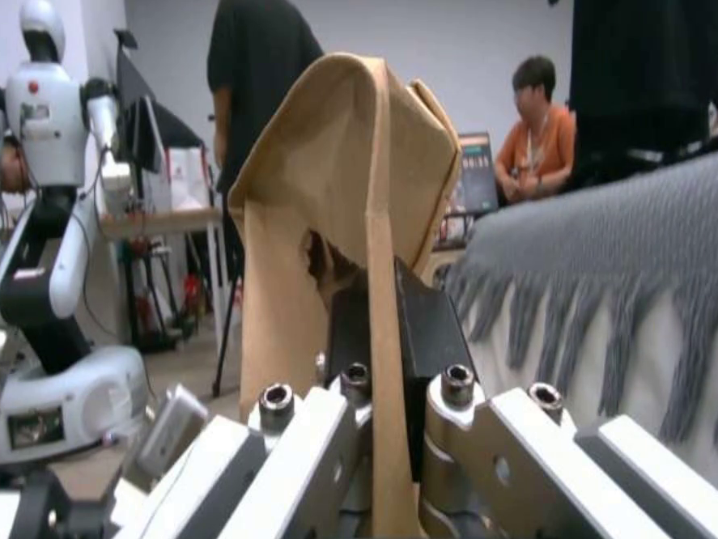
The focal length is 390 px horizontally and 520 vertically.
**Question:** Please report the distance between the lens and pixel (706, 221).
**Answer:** Its depth is about 29.1 centimetres.

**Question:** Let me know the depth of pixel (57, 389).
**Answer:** Roughly 118.4 centimetres from the viewpoint.

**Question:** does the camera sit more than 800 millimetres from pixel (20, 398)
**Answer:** yes

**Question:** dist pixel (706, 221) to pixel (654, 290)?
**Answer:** Close to 5.0 centimetres.

